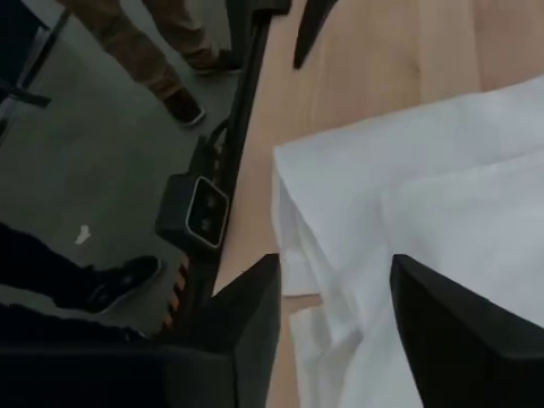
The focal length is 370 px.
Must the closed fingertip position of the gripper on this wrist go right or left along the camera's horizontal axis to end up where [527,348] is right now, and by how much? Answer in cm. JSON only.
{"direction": "right", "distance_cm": 2.0}

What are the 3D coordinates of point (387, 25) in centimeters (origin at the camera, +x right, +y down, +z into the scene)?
(10.8, -16.8, 33.8)

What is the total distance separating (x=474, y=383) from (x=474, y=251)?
19.3cm

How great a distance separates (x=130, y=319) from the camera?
1177 mm

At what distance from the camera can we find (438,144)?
0.269 m

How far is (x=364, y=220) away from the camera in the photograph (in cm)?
26.3

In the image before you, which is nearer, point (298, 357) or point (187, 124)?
point (298, 357)

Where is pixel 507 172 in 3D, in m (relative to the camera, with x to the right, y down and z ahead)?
(0.164, -0.022, 0.243)

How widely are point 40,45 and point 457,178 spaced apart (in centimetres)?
258.9

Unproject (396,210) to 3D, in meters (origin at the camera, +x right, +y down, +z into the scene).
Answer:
(0.089, 0.004, 0.258)

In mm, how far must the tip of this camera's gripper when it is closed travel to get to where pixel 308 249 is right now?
161

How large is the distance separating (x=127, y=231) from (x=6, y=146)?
990mm

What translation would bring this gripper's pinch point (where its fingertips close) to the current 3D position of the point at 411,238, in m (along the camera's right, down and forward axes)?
(0.077, 0.005, 0.138)

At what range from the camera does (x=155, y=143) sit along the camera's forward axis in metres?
1.525

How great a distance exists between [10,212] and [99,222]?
1.637 ft

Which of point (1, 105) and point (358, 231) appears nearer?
point (358, 231)

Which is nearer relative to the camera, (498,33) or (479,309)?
(479,309)

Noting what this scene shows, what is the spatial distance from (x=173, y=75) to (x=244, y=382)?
54.42 inches

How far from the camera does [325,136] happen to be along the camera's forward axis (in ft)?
1.003

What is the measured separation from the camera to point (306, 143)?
0.308m

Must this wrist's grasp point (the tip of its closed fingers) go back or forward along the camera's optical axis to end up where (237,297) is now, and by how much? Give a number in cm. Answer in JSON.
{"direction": "back", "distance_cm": 3.2}

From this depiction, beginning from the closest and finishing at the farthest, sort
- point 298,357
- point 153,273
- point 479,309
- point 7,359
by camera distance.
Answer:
1. point 7,359
2. point 479,309
3. point 298,357
4. point 153,273

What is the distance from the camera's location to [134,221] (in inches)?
54.06

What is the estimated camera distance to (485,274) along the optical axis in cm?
22.0

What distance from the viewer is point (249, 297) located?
76 millimetres

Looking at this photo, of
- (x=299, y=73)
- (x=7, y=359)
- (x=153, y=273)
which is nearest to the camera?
(x=7, y=359)

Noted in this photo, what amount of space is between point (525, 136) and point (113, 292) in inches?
46.90
